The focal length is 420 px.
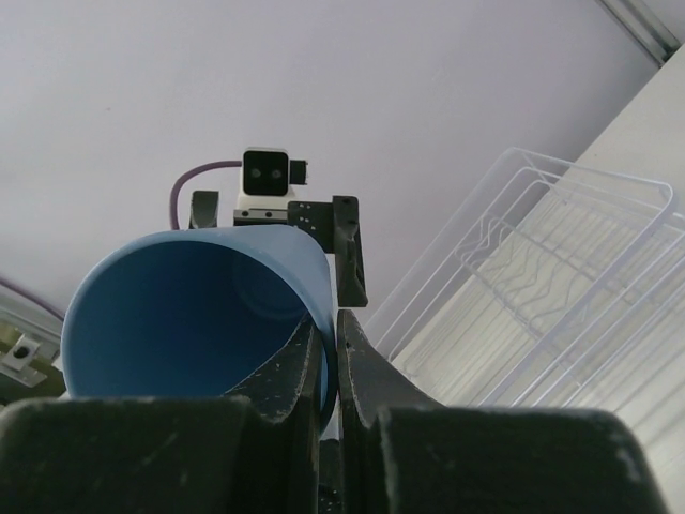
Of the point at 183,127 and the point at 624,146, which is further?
the point at 183,127

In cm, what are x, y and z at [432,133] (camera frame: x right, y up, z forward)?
(15.0, 21.0, 69.3)

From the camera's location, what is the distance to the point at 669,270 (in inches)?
16.52

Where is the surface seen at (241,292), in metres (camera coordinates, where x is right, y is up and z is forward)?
(-0.055, -0.017, 0.227)

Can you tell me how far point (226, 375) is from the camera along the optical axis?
0.187 m

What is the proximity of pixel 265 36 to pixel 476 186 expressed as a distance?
0.419 metres

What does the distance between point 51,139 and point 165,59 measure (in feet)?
0.763

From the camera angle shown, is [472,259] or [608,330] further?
[472,259]

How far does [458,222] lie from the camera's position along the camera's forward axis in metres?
0.763

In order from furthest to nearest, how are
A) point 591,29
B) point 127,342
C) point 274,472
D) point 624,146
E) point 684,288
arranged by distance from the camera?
point 591,29, point 624,146, point 684,288, point 127,342, point 274,472

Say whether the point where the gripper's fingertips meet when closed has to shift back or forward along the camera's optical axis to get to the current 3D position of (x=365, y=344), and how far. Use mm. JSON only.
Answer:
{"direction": "back", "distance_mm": 41}

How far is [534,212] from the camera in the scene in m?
0.677

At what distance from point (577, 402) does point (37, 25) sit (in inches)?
33.92

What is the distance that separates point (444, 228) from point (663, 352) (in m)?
0.409

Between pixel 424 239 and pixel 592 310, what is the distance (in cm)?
33.2

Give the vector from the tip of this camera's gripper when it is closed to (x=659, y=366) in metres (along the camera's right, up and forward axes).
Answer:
(0.306, -0.081, 0.245)

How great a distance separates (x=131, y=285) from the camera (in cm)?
14.5

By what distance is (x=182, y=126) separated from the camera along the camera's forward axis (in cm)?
67.0

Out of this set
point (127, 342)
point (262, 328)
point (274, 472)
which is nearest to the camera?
point (274, 472)

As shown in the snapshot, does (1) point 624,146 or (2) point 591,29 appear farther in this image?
(2) point 591,29

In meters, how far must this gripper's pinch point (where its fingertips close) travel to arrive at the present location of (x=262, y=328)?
0.087

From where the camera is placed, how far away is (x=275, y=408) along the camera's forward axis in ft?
0.223

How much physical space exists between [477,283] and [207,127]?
0.513 metres

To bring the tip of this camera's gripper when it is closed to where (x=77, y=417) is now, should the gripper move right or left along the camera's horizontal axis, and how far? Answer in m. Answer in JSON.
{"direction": "left", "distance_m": 0.017}

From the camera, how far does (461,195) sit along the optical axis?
741 mm

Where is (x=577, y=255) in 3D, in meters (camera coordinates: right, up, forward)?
(0.312, 0.007, 0.552)

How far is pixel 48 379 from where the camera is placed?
818 millimetres
